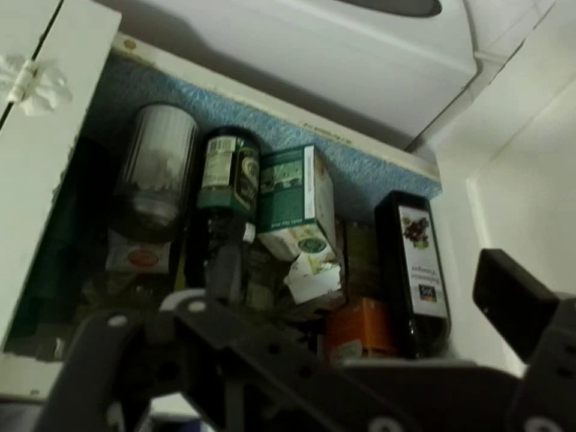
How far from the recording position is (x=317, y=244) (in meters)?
0.484

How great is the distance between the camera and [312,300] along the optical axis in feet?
1.867

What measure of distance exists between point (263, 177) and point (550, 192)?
28.1 cm

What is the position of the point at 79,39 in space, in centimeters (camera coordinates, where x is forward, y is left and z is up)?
(35.4, 17.0, 14.4)

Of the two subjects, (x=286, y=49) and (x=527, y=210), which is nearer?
(x=527, y=210)

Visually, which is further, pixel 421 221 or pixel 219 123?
pixel 421 221

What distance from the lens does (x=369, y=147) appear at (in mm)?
524

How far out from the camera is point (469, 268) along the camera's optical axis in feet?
1.494

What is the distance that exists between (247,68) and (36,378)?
1.354ft

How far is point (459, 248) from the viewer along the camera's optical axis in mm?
477

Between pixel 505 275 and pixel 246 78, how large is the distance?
18.74 inches

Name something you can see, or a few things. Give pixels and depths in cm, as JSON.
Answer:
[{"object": "vinegar bottle", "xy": [419, 258], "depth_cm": 53.4}]

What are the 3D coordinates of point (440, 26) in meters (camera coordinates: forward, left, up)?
(0.544, -0.185, 0.231)

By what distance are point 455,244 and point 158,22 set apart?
411 mm

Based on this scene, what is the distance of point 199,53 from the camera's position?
526 millimetres

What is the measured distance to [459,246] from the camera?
0.477m

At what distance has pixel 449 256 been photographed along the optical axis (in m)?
0.535

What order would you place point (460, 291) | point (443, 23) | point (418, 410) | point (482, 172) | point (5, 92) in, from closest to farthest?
point (418, 410)
point (5, 92)
point (482, 172)
point (460, 291)
point (443, 23)
